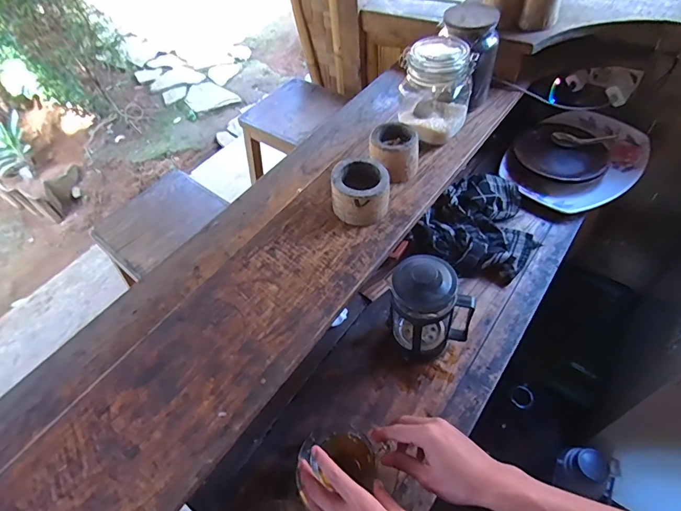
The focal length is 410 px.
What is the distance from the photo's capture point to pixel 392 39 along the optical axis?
50.34 inches

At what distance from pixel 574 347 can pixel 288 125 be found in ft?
3.601

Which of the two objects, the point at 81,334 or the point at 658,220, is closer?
the point at 81,334

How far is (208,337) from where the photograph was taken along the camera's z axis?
0.552m

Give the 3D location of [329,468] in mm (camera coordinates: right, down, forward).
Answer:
(-12, 240, 467)

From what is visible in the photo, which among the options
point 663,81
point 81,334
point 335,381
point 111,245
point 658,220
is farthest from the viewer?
point 658,220

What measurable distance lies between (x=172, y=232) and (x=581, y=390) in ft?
3.861

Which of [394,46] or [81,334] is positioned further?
[394,46]

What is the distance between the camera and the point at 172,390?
511 millimetres

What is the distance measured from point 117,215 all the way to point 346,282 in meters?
0.828

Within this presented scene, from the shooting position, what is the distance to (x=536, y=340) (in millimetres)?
1210

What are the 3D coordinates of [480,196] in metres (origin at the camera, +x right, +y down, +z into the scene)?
(0.270, -0.115, 0.798)

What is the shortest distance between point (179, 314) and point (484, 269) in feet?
1.669

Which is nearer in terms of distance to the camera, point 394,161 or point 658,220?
point 394,161

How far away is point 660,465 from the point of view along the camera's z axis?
1.017 m

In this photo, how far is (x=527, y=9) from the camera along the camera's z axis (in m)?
0.760

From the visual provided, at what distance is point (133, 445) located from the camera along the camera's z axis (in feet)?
1.560

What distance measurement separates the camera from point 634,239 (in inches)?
51.84

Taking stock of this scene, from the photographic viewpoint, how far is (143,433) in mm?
483

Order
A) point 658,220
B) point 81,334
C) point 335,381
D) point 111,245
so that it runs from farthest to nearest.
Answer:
point 658,220 → point 111,245 → point 81,334 → point 335,381

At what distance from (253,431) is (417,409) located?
246mm

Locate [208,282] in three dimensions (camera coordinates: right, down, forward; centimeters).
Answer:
(-19.4, 4.0, 60.8)

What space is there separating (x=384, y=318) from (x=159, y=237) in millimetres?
668
